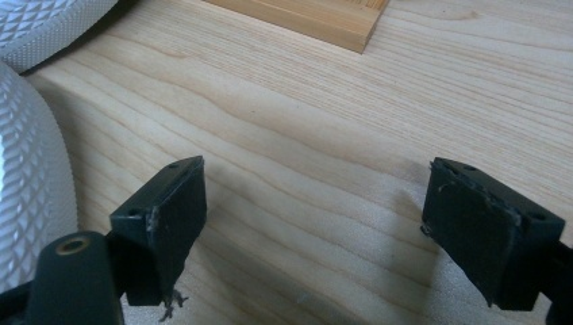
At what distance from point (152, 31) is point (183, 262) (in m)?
0.127

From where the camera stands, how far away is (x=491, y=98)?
0.420 ft

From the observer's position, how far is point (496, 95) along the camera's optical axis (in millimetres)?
129

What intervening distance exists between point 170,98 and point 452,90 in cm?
12.5

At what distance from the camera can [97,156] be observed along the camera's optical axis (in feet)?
0.383

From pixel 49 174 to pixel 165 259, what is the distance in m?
0.053

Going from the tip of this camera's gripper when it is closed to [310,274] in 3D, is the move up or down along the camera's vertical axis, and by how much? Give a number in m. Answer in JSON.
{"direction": "down", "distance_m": 0.030}

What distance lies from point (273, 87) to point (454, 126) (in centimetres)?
7.9

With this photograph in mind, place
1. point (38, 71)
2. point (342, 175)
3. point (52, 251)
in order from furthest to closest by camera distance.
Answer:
point (38, 71), point (342, 175), point (52, 251)

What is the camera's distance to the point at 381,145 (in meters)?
0.117

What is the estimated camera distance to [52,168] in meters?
0.091

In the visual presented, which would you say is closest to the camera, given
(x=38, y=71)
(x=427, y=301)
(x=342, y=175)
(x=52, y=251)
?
(x=52, y=251)

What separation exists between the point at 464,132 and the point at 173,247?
0.117 meters

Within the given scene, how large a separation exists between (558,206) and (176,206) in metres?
0.129

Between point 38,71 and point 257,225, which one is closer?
point 257,225

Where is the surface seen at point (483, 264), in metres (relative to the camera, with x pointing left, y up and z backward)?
(-0.046, -0.024, -0.068)

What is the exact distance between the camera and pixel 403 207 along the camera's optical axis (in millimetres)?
105

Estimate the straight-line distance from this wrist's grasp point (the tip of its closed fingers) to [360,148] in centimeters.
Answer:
2.4

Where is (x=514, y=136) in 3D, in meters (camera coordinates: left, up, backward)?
(-0.093, 0.011, -0.119)

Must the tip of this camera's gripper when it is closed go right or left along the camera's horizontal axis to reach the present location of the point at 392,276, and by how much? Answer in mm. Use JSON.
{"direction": "right", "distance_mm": 26}

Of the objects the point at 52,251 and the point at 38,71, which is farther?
the point at 38,71

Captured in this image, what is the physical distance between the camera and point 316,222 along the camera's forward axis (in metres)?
0.103

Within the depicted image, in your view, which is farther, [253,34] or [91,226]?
[253,34]

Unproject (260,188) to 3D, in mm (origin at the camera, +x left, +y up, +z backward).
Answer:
(10, -10, -109)

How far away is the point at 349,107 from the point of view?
0.415 ft

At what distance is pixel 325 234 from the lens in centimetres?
10.1

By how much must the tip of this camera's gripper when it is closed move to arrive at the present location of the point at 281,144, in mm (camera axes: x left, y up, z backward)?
(11, 14, -6)
